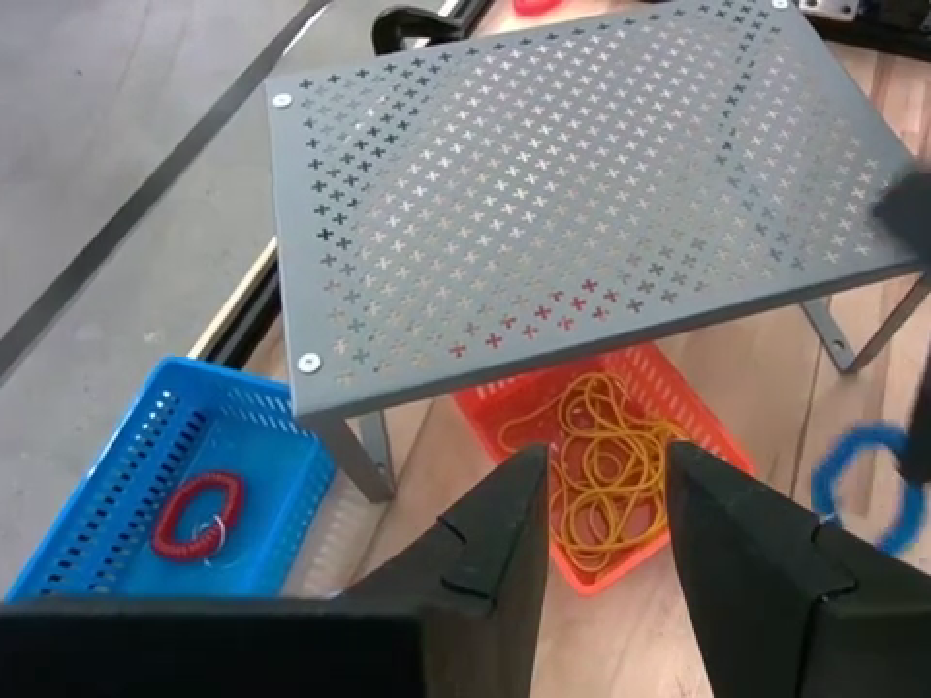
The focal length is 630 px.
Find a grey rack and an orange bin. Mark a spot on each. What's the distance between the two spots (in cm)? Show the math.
Grey rack: at (567, 196), depth ≈ 30.2 cm
Orange bin: at (598, 477), depth ≈ 36.4 cm
Gap in the image plane ≈ 14.8 cm
Depth gap = 36.4 − 30.2 = 6.2 cm
Distance = √(gap in the image plane² + depth gap²) = √(14.8² + 6.2²) = 16.0 cm
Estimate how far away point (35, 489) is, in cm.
124.2
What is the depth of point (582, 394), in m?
0.394
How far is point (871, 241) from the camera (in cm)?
28.6
